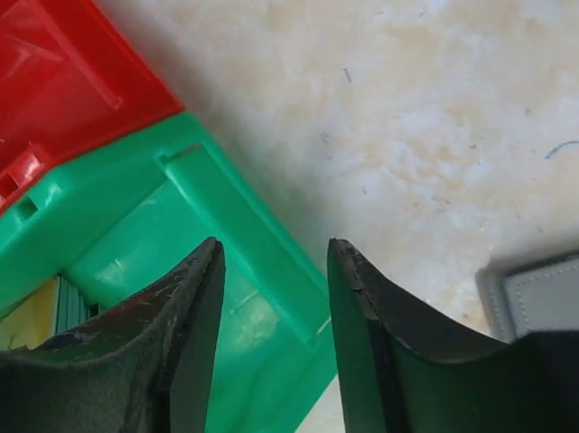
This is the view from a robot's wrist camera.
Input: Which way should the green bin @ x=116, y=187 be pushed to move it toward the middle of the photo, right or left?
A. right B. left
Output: A
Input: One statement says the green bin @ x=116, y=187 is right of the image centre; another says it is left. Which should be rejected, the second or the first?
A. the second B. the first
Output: B
